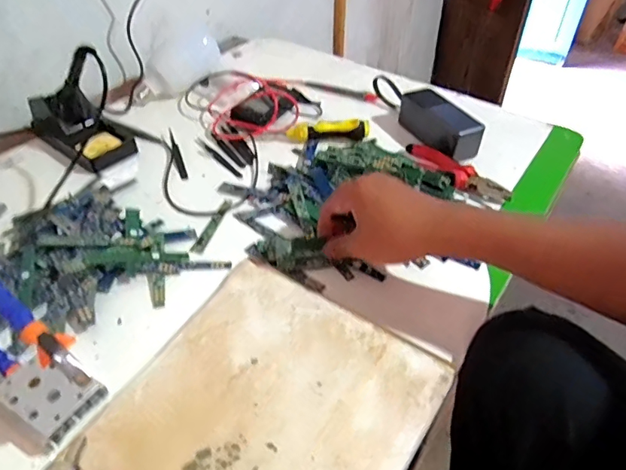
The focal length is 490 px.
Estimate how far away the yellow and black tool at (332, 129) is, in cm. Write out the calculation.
Edge pixels: (285, 133), (369, 129)
Actual size across the line of sight ≈ 12.1 cm
Apparent size = sqrt((369 - 285)^2 + (133 - 129)^2) = 84 px
Depth = focal length * actual size / apparent size = 490 * 12.1 / 84 = 70.6 cm
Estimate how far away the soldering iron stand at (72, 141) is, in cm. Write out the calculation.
Edge pixels: (37, 96), (112, 165)
Actual size across the line of sight ≈ 13.7 cm
Apparent size = sqrt((112 - 37)^2 + (165 - 96)^2) = 102 px
Depth = focal length * actual size / apparent size = 490 * 13.7 / 102 = 65.8 cm
